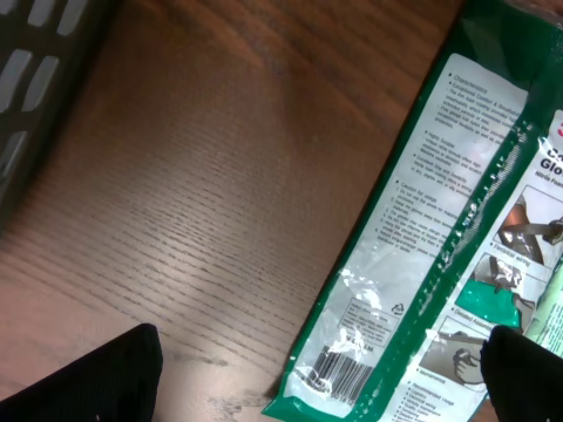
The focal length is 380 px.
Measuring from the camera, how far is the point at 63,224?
0.241 m

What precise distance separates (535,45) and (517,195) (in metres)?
0.086

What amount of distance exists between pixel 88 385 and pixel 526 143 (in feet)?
0.767

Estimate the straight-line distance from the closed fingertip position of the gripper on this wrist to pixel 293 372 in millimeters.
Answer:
173

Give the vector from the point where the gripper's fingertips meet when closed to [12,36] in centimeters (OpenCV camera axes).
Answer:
(-10.0, -9.3, 4.4)

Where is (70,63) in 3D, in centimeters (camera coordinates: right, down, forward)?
(-10.2, -7.2, 19.5)

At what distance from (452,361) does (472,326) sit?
0.090 feet

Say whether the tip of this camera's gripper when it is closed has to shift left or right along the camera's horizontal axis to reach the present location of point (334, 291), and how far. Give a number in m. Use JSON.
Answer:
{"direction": "right", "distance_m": 0.025}

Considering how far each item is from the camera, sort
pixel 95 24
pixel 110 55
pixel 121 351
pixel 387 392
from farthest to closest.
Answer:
pixel 387 392 > pixel 110 55 > pixel 95 24 > pixel 121 351

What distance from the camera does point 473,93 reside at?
0.209 metres

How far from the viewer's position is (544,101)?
203mm

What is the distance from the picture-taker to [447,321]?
0.234m

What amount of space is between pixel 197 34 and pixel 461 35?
14.9cm

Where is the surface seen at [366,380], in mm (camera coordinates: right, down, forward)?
(56, 112, 247)

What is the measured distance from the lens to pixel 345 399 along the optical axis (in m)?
0.251

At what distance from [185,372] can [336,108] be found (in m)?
0.199

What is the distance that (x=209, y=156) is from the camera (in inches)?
9.09

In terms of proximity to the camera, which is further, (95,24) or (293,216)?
(293,216)

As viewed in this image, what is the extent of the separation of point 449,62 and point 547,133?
0.229ft

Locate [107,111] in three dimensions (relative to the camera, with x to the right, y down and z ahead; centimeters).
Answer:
(-9.8, -5.6, 22.6)

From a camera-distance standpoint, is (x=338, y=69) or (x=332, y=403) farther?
(x=332, y=403)

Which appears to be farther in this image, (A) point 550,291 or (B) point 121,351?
(A) point 550,291

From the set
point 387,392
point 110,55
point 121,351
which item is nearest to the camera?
point 121,351

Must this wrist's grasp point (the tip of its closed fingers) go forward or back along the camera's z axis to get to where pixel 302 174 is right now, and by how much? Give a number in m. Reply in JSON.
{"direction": "forward", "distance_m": 0.138}

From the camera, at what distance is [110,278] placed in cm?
24.9

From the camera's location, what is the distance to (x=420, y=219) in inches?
8.89

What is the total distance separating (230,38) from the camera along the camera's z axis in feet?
0.709
